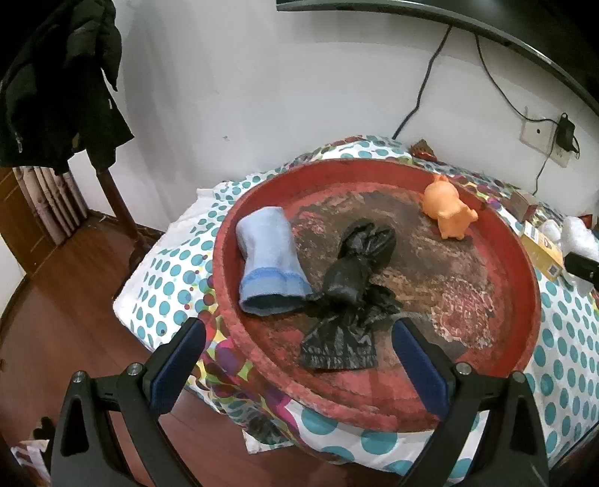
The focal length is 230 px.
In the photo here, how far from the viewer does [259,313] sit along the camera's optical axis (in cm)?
17.0

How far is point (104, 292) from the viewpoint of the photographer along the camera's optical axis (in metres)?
0.928

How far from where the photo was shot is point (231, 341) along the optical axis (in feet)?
0.532

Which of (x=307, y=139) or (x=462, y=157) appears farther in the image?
(x=307, y=139)

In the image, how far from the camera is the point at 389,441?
0.339 ft

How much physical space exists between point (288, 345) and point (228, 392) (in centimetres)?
10.9

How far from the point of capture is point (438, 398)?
2.26 inches

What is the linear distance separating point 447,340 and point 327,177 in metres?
0.251

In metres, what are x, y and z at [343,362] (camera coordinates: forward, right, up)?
(0.141, 0.030, -0.072)

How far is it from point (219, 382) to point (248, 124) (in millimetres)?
569

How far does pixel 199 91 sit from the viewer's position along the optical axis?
480mm

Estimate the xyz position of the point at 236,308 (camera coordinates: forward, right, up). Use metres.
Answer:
(0.149, -0.042, -0.036)

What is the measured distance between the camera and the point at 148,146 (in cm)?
69.6

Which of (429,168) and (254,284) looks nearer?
(254,284)

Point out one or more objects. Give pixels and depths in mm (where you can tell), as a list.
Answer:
- rolled light-blue sock (268, 259): 164 mm
- dark coat (56, 86)
- round red tray (524, 285)
- crumpled black plastic bag (352, 285): 151 mm
- orange toy pig (447, 210): 208 mm
- yellow box (541, 251)

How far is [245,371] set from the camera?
0.483 ft

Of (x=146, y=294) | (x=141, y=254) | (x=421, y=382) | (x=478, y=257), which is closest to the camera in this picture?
(x=421, y=382)

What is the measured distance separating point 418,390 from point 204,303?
1.077 feet
